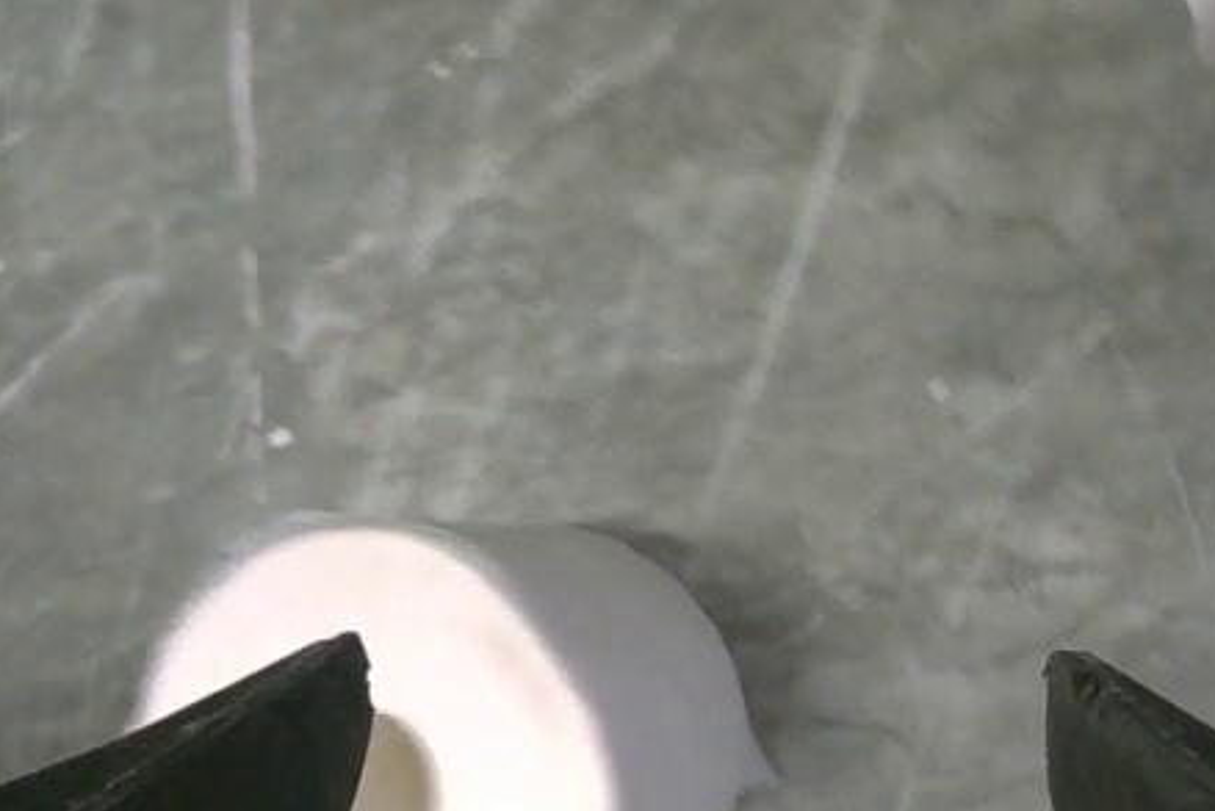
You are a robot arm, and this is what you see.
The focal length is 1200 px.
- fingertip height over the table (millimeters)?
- 178 millimetres
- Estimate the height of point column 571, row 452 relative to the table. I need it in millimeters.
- 0 millimetres
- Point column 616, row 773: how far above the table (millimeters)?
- 99 millimetres
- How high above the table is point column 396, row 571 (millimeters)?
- 103 millimetres
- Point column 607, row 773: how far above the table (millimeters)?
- 101 millimetres
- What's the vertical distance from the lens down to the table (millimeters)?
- 321 millimetres
